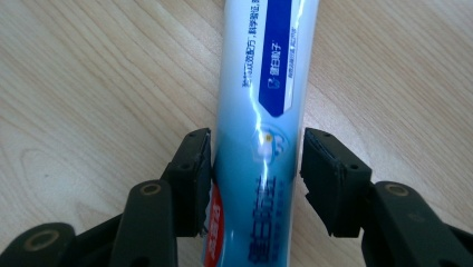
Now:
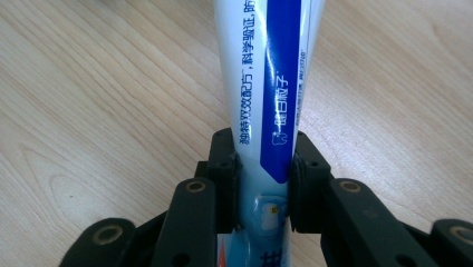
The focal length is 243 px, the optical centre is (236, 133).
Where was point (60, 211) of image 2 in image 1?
[32, 193]
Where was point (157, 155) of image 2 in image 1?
[155, 131]
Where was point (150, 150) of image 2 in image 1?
[146, 126]
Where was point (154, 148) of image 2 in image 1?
[151, 123]
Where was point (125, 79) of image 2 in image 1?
[121, 40]
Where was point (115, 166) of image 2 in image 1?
[103, 142]
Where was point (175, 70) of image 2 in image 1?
[183, 33]
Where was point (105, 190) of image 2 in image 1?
[89, 170]
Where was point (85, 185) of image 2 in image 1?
[64, 162]
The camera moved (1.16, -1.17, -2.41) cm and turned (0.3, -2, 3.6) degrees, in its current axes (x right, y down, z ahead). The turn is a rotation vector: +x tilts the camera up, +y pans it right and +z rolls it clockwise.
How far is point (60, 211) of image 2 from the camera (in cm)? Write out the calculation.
Match in image 1: (32, 193)
Lens distortion: small
Without the rotation = (32, 193) rotated by (-0.3, 2, -3.6) degrees = (50, 205)
Parallax in x = 50 - 60 = -10 px
Pixels from centre = 50 - 236 = -186 px
Depth = (focal length · move right - pixels from centre · move ahead) / parallax = (243 · 1.16 - (-186) · (-2.41)) / (-10) = (281.88 - 448.26) / (-10) = -166.38 / (-10) = 16.6 cm
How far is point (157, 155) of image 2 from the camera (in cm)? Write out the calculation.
Match in image 1: (155, 131)
Lens distortion: small
Without the rotation = (155, 131) rotated by (-0.3, 2, -3.6) degrees = (164, 137)
Parallax in y = 137 - 155 = -18 px
Pixels from centre = 137 - 133 = 4 px
Depth = (focal length · move down - pixels from centre · move ahead) / parallax = (243 · (-1.17) - 4 · (-2.41)) / (-18) = (-284.31 - (-9.64)) / (-18) = -274.67 / (-18) = 15.3 cm
